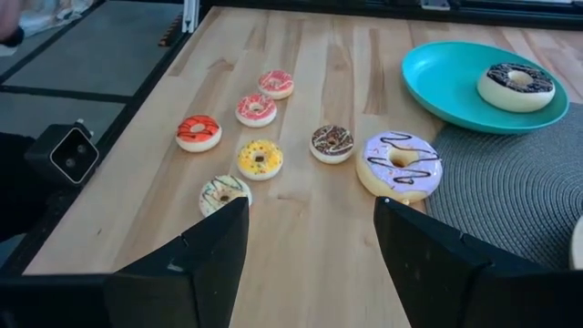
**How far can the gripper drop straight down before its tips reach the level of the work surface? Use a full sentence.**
The tool tip's height over the work surface is 15 centimetres.

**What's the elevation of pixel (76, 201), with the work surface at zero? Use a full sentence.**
Relative to the work surface, the height of pixel (76, 201) is 0 centimetres.

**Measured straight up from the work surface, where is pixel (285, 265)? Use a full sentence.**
Relative to the work surface, the height of pixel (285, 265) is 0 centimetres.

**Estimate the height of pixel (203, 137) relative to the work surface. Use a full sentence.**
Pixel (203, 137) is 2 centimetres above the work surface.

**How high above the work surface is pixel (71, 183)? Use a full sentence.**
Relative to the work surface, the height of pixel (71, 183) is 2 centimetres.

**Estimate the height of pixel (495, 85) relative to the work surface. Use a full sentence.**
Pixel (495, 85) is 3 centimetres above the work surface.

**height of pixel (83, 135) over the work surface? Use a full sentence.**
Pixel (83, 135) is 4 centimetres above the work surface.

